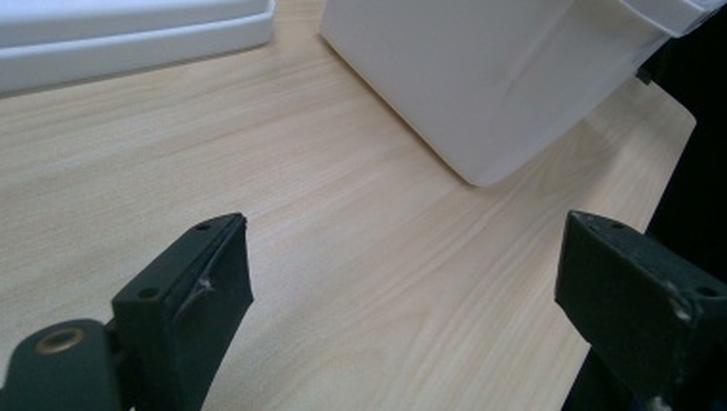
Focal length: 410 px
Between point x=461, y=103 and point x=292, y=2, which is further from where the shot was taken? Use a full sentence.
Comparing point x=461, y=103 and point x=292, y=2, the more distant object is point x=292, y=2.
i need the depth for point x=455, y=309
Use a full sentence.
The camera's distance to point x=455, y=309 comes out to 221 millimeters.
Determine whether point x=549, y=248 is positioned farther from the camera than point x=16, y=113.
yep
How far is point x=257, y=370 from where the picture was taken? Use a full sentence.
The camera sees point x=257, y=370 at a depth of 167 millimeters.
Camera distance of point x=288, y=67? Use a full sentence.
Point x=288, y=67 sits 286 millimeters from the camera.
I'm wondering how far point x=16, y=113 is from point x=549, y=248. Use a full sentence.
The 3D distance between point x=549, y=248 and point x=16, y=113 comes to 308 millimeters.
